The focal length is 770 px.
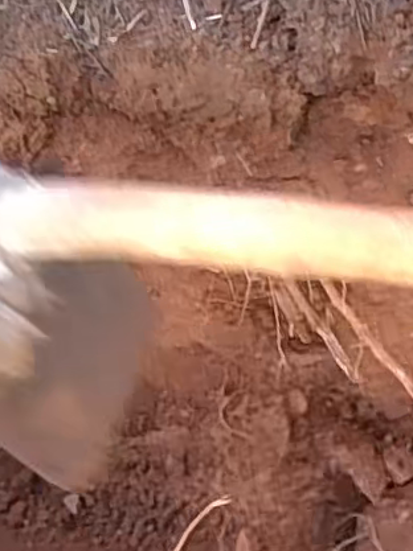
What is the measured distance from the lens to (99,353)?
26.22 inches

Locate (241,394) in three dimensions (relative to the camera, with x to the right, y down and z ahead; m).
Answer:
(0.033, 0.110, 0.742)

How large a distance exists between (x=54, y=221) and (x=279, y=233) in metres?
0.123

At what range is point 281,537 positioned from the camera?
66.3 centimetres

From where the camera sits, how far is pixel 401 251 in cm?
36.2

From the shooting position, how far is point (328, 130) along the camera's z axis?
0.558 metres

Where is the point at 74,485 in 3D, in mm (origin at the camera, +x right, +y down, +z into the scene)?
(-91, 144, 553)

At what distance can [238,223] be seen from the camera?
377 mm

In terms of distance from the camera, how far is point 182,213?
38.7 cm

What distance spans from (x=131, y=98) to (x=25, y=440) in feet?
0.806

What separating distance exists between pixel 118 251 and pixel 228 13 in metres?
0.204

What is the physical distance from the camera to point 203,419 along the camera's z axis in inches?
29.75

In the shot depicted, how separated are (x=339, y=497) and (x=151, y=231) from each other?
38.5 cm

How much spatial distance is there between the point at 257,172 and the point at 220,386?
10.08 inches

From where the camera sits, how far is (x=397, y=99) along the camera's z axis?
0.526 metres

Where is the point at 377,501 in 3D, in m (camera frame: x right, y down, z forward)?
(0.143, 0.186, 0.668)

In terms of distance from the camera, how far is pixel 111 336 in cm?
66.5
